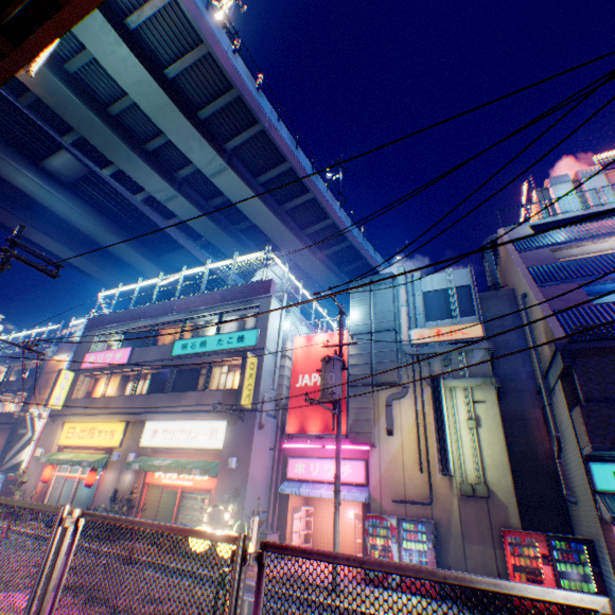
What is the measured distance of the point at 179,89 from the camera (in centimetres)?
2159

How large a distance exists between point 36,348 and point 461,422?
37.1 m

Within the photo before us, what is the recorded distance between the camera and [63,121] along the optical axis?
24259 millimetres

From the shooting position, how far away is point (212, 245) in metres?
35.7

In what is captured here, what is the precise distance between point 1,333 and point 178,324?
84.6 metres

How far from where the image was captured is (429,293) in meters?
16.3

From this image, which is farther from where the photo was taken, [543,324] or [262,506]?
[262,506]

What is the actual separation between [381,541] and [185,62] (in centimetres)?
2600

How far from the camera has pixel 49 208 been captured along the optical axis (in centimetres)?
3148

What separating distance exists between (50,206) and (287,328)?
28.3 m

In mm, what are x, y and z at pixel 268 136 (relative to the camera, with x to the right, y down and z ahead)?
(-2744, -12037, 24068)

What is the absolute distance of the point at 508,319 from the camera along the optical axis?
1668cm

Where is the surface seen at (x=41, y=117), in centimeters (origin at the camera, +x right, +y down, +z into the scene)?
(-1900, -1359, 2404)

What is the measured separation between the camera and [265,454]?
50.1 feet

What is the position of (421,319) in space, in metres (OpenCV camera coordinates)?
(5.19, 0.57, 15.62)

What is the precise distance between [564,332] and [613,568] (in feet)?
20.5

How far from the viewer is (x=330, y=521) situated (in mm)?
15792

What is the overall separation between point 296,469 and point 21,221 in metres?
36.9

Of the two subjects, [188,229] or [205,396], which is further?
[188,229]

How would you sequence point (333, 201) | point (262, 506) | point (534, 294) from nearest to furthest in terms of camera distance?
point (534, 294), point (262, 506), point (333, 201)

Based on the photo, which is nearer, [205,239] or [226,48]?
[226,48]

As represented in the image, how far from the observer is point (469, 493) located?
38.7 feet

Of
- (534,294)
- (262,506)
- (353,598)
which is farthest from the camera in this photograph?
(262,506)
